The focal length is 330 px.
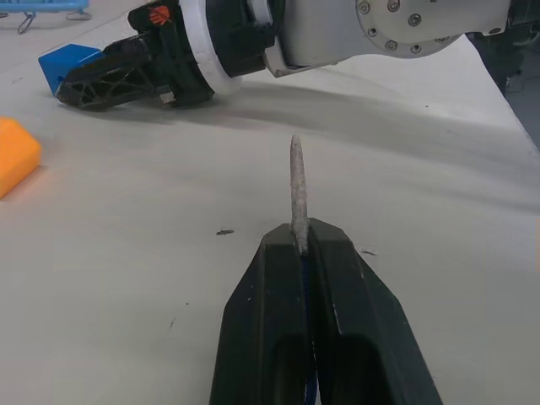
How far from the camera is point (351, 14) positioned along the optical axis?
0.588ft

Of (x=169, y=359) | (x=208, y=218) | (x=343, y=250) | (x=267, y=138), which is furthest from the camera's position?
(x=267, y=138)

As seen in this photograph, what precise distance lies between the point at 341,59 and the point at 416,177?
0.280 ft

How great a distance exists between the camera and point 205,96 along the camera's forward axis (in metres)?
0.21

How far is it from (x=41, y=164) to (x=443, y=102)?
0.879 ft

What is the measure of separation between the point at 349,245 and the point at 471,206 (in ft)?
0.39

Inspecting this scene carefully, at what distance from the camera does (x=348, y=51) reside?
0.20 meters

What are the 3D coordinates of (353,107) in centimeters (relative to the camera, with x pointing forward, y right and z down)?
(23.3, 5.9, -6.6)

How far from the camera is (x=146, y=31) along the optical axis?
0.19m

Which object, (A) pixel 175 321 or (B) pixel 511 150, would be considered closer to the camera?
(A) pixel 175 321

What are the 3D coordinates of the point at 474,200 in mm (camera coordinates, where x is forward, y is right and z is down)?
(166, 103, -1)

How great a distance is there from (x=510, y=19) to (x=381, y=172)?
95mm

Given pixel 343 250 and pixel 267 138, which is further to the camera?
pixel 267 138

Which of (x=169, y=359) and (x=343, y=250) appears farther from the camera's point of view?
(x=169, y=359)

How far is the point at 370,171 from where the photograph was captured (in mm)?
181

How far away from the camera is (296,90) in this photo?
0.25 m

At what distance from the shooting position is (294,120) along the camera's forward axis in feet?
0.71

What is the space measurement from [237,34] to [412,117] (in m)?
0.13

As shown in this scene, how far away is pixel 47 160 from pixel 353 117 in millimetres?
186

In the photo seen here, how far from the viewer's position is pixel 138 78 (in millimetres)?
195

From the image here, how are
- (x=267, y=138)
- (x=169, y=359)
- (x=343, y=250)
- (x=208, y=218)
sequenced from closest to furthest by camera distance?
1. (x=343, y=250)
2. (x=169, y=359)
3. (x=208, y=218)
4. (x=267, y=138)

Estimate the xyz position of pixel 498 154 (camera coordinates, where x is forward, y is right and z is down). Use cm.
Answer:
(19.8, 13.7, -2.8)

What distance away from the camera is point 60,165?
180 millimetres
